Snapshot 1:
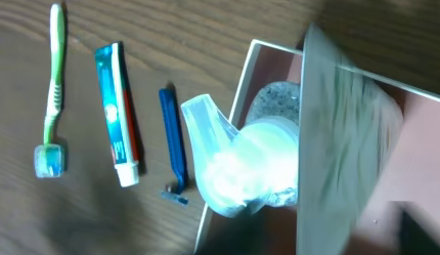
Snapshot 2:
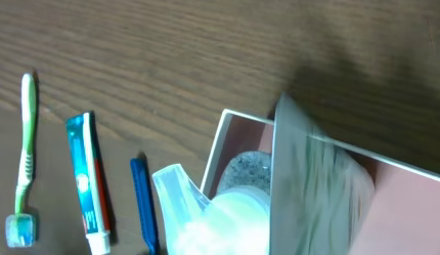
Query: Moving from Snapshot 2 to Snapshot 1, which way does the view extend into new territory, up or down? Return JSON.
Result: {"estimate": "down"}
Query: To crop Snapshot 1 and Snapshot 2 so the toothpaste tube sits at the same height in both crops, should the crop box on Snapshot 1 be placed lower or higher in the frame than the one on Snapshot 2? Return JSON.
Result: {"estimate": "higher"}
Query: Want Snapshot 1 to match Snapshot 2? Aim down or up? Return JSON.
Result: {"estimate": "up"}
